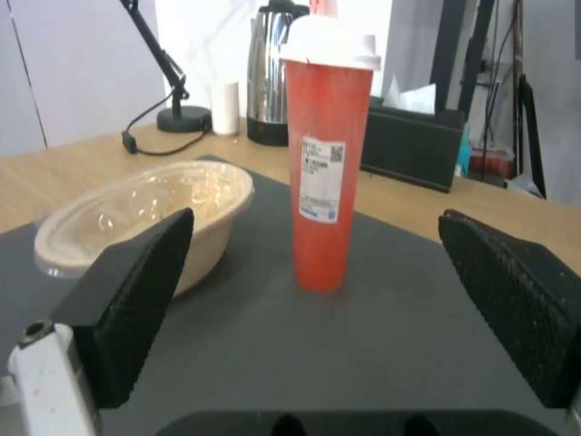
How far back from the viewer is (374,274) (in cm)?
35.0

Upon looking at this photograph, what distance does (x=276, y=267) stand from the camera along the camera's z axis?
0.353 metres

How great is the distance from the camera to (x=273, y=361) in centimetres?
25.4

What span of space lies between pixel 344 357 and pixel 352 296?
0.069 meters

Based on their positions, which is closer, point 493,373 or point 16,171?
point 493,373

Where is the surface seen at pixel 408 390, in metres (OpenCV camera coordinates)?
(0.094, 0.105, 0.237)

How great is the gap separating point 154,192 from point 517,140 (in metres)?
2.608

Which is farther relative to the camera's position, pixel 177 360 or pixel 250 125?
pixel 250 125

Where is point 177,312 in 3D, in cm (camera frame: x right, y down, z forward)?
(-11.4, 7.0, 29.1)

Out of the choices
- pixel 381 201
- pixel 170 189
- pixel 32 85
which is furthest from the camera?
pixel 32 85

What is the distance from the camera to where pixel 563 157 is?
97.81 inches

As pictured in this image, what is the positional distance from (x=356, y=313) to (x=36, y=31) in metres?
1.136

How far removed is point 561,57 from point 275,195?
118.18 inches

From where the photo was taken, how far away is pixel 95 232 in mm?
296

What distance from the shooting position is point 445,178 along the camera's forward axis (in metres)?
0.539

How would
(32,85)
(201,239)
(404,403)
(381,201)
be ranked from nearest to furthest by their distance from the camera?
(404,403) → (201,239) → (381,201) → (32,85)

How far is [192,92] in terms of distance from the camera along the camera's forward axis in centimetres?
107.3

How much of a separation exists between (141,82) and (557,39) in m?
3.021

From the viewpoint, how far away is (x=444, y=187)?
0.543 meters

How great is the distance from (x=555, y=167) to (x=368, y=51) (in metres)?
3.216

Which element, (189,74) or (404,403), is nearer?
(404,403)

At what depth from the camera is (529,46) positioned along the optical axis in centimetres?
239.5

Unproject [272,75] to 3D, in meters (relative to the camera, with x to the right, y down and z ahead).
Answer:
(-0.044, -0.241, 0.661)
